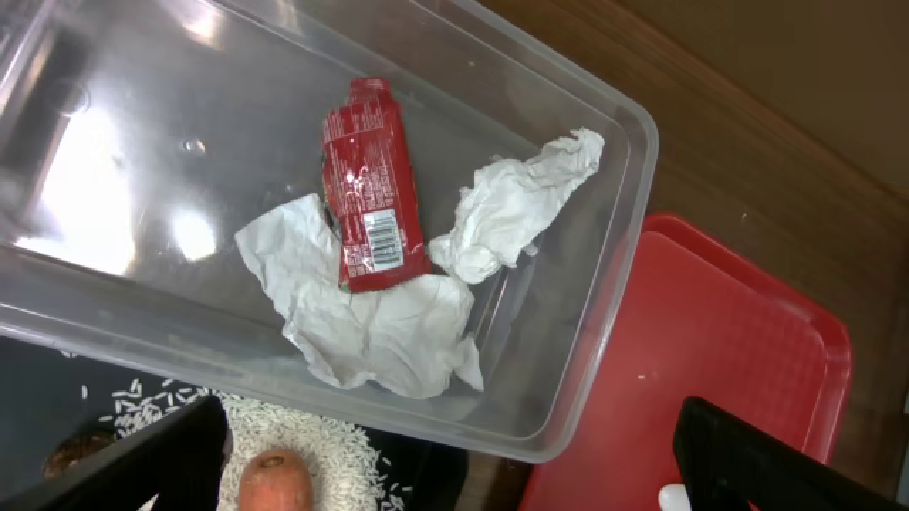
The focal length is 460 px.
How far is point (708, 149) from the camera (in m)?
0.393
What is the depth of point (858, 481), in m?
0.462
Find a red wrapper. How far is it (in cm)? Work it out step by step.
Pixel: (367, 172)
Opposite edges: (349, 91), (387, 287)
Size in pixels = √((387 - 349)² + (287 - 91)²) = 200 px
Actual size ≈ 11.5 cm
Distance from the camera = focal length × actual size / size in pixels = 460 × 11.5 / 200 = 26.4 cm
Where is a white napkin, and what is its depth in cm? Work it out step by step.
Pixel: (379, 335)
Opposite edges: (236, 238), (482, 385)
Size in pixels = √((482 - 236)² + (385 - 238)²) = 287 px
Actual size ≈ 16.3 cm
Distance from the camera = focal length × actual size / size in pixels = 460 × 16.3 / 287 = 26.1 cm
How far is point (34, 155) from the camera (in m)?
0.227
